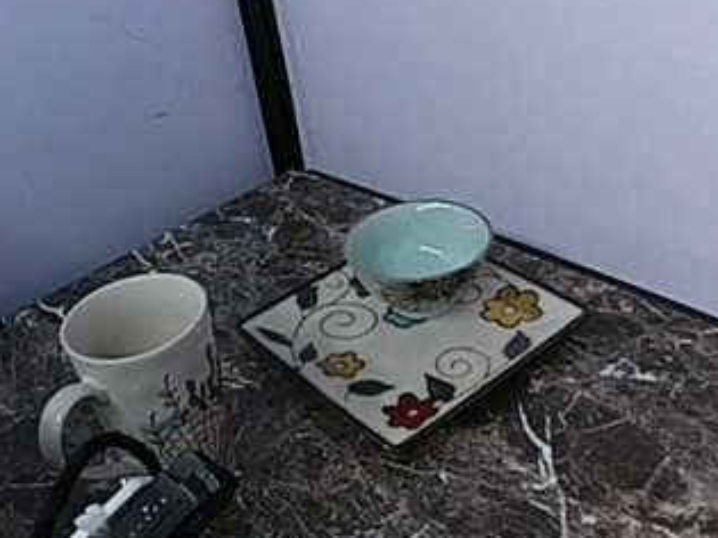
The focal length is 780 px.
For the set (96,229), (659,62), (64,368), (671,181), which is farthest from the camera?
(96,229)

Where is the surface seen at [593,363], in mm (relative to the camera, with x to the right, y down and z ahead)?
(179, 71, 575)

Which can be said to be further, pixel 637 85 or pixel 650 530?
pixel 637 85

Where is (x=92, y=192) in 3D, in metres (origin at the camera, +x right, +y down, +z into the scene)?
(-0.289, -0.083, 0.812)

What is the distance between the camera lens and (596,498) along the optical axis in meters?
0.467

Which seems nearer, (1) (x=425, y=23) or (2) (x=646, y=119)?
(2) (x=646, y=119)

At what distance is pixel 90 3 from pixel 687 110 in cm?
58.5

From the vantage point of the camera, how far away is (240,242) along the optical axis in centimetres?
79.6

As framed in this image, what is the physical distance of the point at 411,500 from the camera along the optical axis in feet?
1.589

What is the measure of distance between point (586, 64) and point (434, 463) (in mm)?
341

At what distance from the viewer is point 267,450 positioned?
1.770ft

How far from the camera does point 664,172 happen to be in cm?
60.5

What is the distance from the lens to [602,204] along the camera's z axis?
0.669m

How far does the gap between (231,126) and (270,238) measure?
19.3 cm

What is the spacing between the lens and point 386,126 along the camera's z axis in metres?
0.832

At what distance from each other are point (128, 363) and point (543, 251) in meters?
0.453

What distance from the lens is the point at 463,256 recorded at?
0.629 m

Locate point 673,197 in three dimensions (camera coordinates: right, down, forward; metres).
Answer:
(0.261, -0.056, 0.611)

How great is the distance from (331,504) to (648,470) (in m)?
0.208

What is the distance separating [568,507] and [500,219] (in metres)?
0.362

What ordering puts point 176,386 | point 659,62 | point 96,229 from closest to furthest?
1. point 176,386
2. point 659,62
3. point 96,229

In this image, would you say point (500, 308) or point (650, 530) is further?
point (500, 308)

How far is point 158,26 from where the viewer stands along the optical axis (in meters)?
0.812
